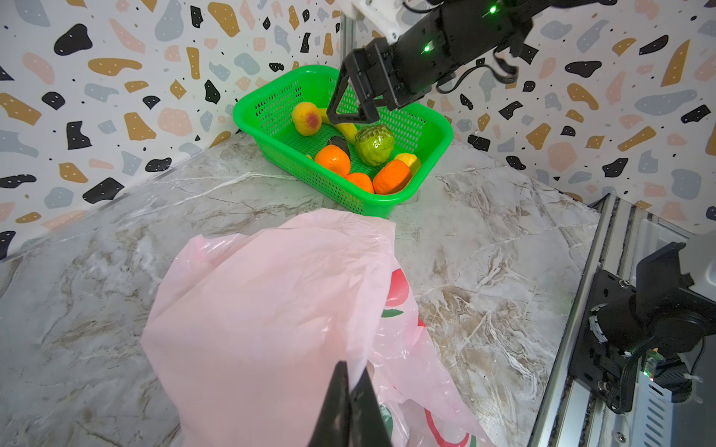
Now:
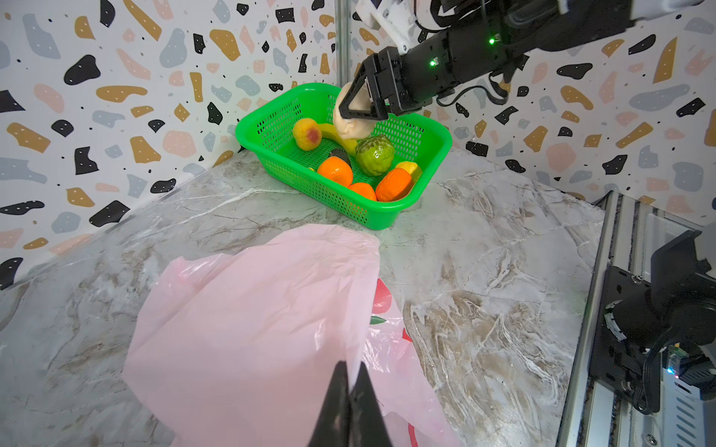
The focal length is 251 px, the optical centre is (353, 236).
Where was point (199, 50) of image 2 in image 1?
[197, 24]
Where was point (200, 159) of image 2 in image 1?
[197, 138]
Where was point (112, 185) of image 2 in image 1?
[106, 161]
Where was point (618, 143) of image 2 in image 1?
[620, 146]
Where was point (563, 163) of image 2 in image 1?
[563, 163]
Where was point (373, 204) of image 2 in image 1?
[369, 196]
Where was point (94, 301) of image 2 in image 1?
[87, 278]
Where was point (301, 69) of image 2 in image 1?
[303, 49]
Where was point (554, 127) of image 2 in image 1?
[558, 126]
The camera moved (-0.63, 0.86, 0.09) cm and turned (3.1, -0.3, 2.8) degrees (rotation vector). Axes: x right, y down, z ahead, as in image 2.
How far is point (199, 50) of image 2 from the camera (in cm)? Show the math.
Same point in image 1: (197, 24)
Lens distortion: small, but non-square pixels can throw off triangulation
Estimated depth ~ 46.5 cm
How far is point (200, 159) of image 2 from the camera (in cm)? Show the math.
Same point in image 1: (197, 138)
Lens distortion: small
With the camera's turn undone = (197, 138) rotated by (-3.1, 0.3, -2.8) degrees = (198, 161)
Shift in x = 198 - 200 = -2 px, too small to triangulate
Estimated depth ~ 55.8 cm
